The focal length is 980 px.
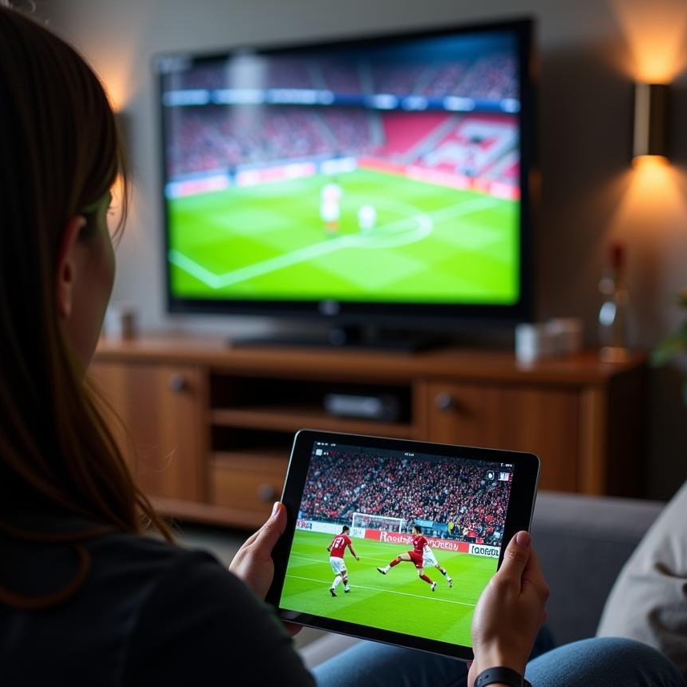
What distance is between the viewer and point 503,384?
299cm

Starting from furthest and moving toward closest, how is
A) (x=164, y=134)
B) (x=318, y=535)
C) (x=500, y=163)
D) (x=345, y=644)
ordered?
(x=164, y=134), (x=500, y=163), (x=345, y=644), (x=318, y=535)

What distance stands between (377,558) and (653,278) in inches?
96.4

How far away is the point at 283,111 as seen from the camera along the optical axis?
3559 millimetres

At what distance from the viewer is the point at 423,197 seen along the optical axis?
11.0ft

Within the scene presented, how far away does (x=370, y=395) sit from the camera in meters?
3.31

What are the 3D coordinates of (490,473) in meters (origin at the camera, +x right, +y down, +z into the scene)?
(0.15, 0.13, 0.98)

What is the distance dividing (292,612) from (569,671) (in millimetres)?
300

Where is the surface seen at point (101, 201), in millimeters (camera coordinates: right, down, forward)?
(-181, -106, 732)

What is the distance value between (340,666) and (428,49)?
8.15 feet

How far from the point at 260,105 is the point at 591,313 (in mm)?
1400

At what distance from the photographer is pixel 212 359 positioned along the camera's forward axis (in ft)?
11.3

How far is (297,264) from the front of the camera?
3.60 m

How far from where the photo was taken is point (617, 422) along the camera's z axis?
2.96 meters

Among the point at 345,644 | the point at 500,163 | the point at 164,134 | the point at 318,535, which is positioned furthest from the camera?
the point at 164,134

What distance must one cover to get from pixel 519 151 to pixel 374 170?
1.73ft

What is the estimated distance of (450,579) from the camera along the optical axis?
37.8 inches

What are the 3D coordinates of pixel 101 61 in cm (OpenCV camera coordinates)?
(-103, -120, 417)

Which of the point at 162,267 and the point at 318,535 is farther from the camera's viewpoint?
the point at 162,267

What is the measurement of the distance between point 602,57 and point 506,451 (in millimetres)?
2575

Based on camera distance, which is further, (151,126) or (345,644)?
(151,126)

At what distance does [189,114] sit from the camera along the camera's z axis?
373cm

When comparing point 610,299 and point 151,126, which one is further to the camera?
point 151,126
